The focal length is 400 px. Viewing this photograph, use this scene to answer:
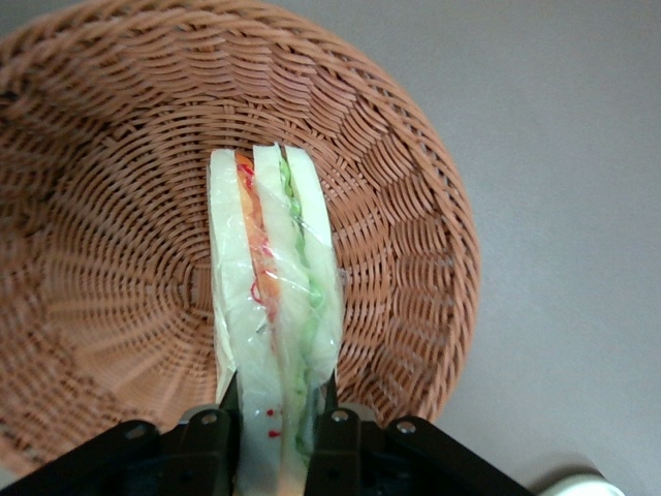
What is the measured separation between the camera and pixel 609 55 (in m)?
0.238

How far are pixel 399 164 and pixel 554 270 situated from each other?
143 millimetres

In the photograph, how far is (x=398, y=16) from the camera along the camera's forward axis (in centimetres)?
22.7

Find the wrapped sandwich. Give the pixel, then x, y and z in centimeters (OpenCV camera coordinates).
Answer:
[270,299], at (-2.2, 1.6, 13.9)

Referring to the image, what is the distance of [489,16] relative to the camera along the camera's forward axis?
230 mm

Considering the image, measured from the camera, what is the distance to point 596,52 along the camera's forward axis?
9.35 inches

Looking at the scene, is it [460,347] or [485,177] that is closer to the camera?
[460,347]

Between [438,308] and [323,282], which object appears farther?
[438,308]

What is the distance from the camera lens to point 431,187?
0.201m

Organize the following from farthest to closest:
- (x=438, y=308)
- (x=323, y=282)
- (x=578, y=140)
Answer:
(x=578, y=140), (x=438, y=308), (x=323, y=282)

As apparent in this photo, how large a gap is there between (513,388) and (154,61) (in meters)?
0.307

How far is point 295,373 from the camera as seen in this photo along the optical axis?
138 millimetres

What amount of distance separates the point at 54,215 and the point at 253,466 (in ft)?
0.644

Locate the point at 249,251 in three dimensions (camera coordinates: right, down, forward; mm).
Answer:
(-30, -1, 142)

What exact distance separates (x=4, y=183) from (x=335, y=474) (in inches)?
9.02

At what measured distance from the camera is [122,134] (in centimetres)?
22.5

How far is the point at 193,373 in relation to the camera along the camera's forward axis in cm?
25.9

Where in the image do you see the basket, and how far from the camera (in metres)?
(114,258), 0.239 metres

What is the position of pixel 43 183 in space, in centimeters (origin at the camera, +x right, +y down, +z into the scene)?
(-16.4, -4.0, 22.5)
